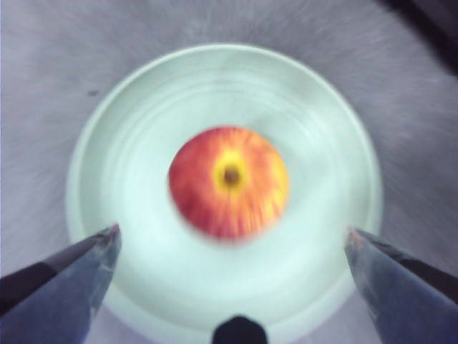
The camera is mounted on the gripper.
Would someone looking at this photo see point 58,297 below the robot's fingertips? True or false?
true

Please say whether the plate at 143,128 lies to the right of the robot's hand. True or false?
false

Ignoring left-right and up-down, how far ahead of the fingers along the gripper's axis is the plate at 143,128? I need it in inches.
4.7 in

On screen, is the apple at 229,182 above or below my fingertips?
above

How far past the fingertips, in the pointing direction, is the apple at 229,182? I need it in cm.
3.7 cm

